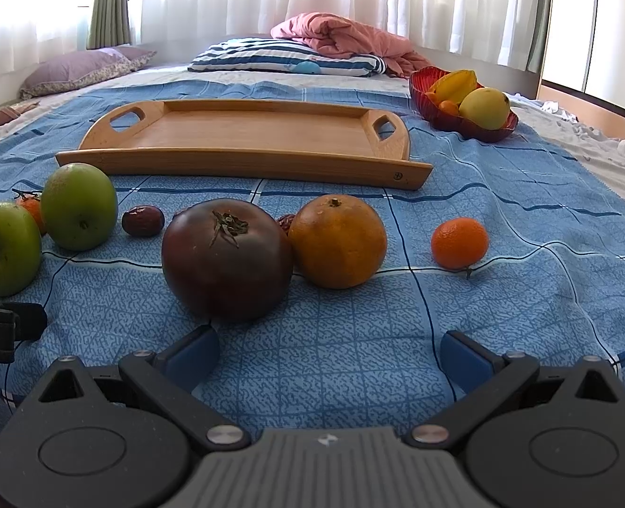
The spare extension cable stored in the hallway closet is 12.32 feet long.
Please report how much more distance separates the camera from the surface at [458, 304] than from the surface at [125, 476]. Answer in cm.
approximately 12.6 centimetres
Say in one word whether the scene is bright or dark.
Bright
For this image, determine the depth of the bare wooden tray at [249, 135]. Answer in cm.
approximately 38.7 centimetres
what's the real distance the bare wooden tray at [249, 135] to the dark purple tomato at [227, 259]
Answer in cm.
approximately 28.3 centimetres
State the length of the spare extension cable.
The spare extension cable is 12.32 feet long.
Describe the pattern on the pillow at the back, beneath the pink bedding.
Dark and white stripes
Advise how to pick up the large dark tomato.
Grip it gently around its sides
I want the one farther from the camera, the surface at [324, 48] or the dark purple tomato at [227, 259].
the surface at [324, 48]
